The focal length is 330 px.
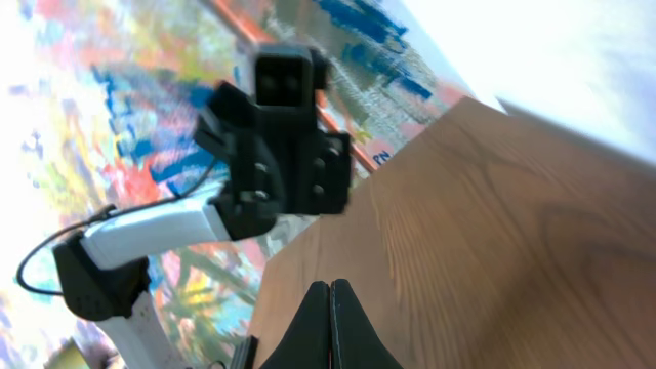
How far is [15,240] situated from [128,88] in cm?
96.4

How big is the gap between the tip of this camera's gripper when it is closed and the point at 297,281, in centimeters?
79.9

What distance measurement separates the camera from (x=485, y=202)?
1.796 feet

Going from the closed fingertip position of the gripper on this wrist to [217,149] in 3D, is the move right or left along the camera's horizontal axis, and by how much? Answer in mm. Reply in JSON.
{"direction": "left", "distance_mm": 109}

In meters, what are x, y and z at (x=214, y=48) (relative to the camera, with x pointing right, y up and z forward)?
(-0.375, 0.457, 1.127)

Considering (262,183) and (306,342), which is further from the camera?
(262,183)

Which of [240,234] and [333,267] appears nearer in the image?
[240,234]

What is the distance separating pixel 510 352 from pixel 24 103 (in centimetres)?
167.3

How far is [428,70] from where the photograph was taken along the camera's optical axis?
109.2 centimetres

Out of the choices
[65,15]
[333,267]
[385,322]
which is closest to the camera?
[385,322]

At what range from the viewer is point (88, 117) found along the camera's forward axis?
1254mm

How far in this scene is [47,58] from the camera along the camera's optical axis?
117.7 cm

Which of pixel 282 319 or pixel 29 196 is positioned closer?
pixel 282 319

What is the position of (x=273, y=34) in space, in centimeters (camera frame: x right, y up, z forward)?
(-17.1, 49.0, 109.4)

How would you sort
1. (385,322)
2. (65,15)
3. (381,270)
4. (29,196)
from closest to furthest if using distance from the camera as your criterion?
(385,322)
(381,270)
(65,15)
(29,196)

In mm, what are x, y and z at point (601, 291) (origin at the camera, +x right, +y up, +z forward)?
(277, -109, 331)

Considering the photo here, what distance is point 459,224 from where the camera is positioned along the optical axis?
55.5cm

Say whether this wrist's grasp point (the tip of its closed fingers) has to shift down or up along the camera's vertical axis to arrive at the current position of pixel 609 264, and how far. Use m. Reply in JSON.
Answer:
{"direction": "down", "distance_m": 0.051}

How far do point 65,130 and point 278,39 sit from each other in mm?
913

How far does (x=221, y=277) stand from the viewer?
5.107 feet

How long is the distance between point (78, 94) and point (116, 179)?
34.7 centimetres

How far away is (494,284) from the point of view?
427 millimetres

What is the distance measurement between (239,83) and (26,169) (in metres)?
0.981

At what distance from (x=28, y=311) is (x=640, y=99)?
243.1 centimetres

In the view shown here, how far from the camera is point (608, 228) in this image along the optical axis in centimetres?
37.0

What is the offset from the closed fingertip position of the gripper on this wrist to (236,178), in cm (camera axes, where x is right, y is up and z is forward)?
(-7.4, 3.8, 18.3)

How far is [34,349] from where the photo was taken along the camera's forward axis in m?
1.834
